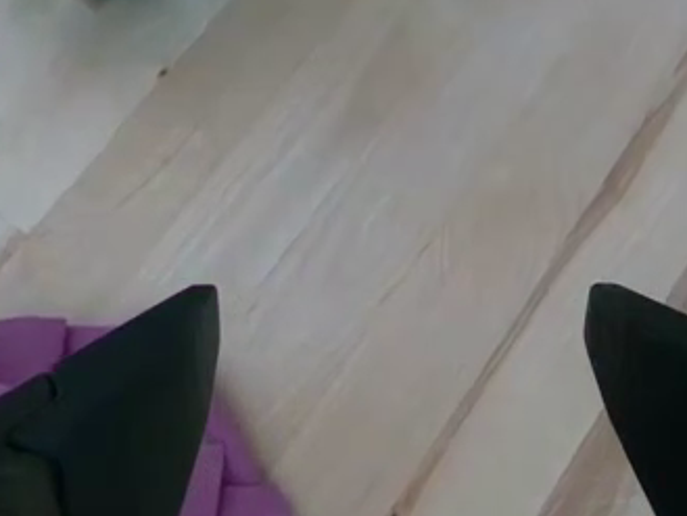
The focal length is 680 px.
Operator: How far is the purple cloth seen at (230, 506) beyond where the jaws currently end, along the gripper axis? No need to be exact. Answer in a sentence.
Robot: In the pointing direction, the distance still to close between the jaws and the purple cloth seen at (230, 506) is 10 centimeters.
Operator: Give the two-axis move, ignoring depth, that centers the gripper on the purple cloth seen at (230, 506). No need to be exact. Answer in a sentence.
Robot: Getting the TCP in line with the purple cloth seen at (230, 506) takes 5 centimeters left and 13 centimeters down.
